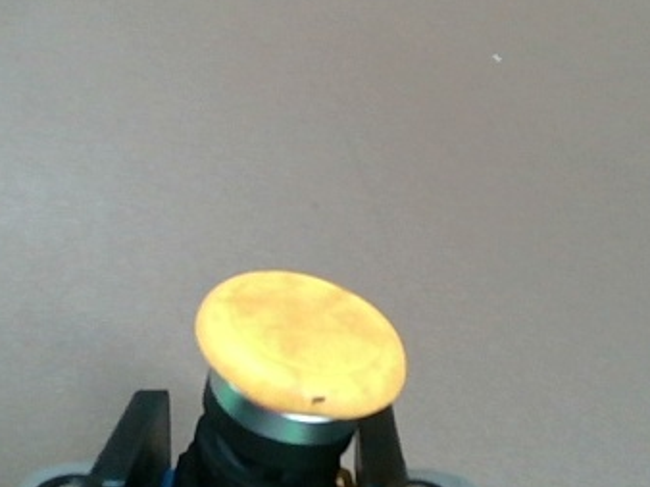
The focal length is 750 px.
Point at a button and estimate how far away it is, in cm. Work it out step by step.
Location: (299, 368)
Endpoints: (197, 311), (405, 381)
Size in pixels = sqrt((405 - 197)**2 + (381 - 311)**2) = 219 px
True size ~ 3.7 cm
Distance = focal length * true size / size in pixels = 750 * 3.7 / 219 = 12.7 cm
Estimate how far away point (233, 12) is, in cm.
35.2
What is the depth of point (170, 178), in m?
0.311
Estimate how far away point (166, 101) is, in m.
0.329
